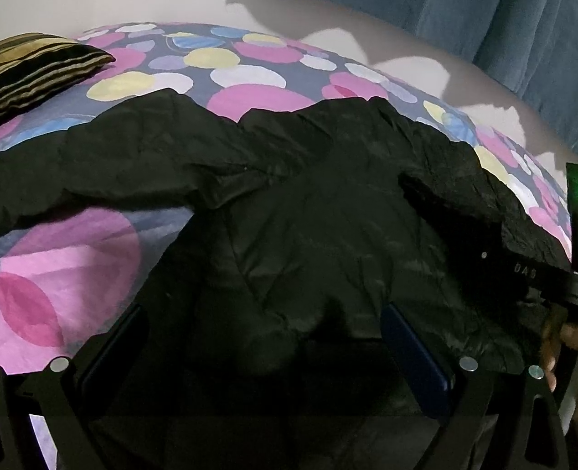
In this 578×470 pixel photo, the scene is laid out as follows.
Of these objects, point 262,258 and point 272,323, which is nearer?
point 272,323

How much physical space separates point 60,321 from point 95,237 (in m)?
0.066

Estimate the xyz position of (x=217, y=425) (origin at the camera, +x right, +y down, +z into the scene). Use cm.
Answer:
(-2.8, 8.0, 9.6)

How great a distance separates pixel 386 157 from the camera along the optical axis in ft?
0.967

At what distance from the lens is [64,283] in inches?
5.30

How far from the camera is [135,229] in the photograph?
0.176 m

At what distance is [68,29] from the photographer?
54.7cm

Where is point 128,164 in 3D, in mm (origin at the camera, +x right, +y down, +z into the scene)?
(-107, -47, 162)

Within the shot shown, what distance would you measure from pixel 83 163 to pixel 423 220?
29.1cm

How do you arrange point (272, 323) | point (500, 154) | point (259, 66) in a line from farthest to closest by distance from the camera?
point (500, 154), point (259, 66), point (272, 323)

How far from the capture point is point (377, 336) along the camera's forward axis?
0.137 m

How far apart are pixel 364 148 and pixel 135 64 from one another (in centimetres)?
39.1

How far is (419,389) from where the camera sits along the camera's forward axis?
77 millimetres

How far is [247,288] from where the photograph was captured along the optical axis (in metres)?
0.146

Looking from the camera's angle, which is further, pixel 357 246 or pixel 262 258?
pixel 357 246

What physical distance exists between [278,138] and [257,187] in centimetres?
9.0

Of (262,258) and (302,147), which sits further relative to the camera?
(302,147)

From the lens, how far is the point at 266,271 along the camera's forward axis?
0.511ft

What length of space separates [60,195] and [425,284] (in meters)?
0.252

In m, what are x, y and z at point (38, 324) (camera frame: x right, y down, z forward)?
(-0.148, 0.057, 0.112)

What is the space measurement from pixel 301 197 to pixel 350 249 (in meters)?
0.051

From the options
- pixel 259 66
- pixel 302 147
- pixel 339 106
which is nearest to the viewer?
pixel 302 147

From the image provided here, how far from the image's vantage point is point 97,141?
0.183 m
